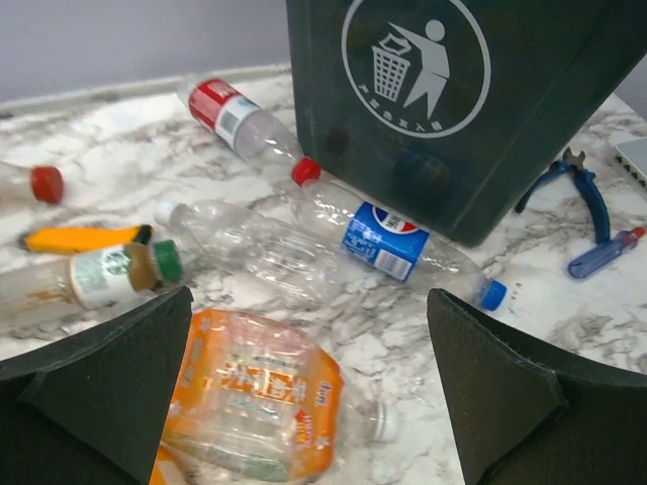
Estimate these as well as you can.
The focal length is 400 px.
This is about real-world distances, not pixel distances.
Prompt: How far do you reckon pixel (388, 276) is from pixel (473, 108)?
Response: roughly 193 mm

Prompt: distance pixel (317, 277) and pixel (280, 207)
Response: Looks like 108 mm.

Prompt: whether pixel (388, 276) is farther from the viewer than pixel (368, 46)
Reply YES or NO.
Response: YES

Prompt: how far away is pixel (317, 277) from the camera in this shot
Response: 418 mm.

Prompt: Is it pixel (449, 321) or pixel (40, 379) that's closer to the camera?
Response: Pixel (40, 379) is the nearer one.

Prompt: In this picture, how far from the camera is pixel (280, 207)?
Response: I'd estimate 475 mm.

